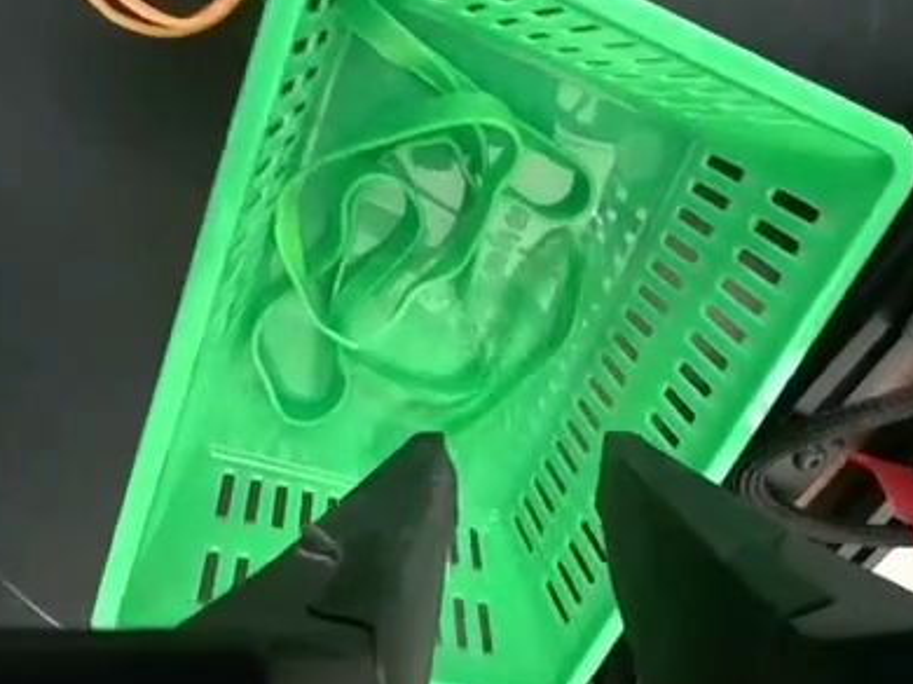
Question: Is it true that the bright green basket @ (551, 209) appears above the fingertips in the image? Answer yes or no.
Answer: yes

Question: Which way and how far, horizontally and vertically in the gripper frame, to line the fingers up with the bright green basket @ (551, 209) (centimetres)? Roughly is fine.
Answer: 1 cm right and 2 cm up

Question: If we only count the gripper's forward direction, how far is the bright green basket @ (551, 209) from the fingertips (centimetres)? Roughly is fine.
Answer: about 9 cm

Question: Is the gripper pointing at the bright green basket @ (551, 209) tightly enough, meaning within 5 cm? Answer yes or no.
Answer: yes

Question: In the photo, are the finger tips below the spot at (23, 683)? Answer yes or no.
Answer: no

